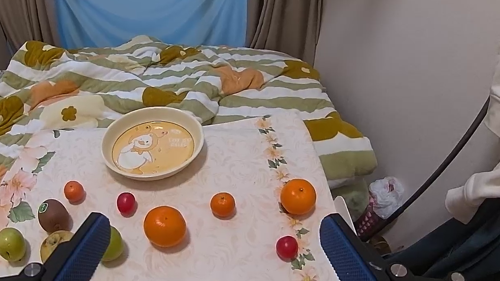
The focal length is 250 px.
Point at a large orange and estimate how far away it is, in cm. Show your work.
Location: (164, 224)
Opposite edges: (143, 226), (186, 226)
Size in the image = 186 - 143 = 43 px
True size ≈ 5.8 cm
Depth = focal length × true size / size in the image = 250 × 5.8 / 43 = 33.7 cm
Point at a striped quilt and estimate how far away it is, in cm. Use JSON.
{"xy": [49, 88], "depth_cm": 90.6}
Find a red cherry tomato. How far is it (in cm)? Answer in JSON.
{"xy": [286, 245], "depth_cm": 31.7}
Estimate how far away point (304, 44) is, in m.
1.459
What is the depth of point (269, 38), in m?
1.448
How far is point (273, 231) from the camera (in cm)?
35.8
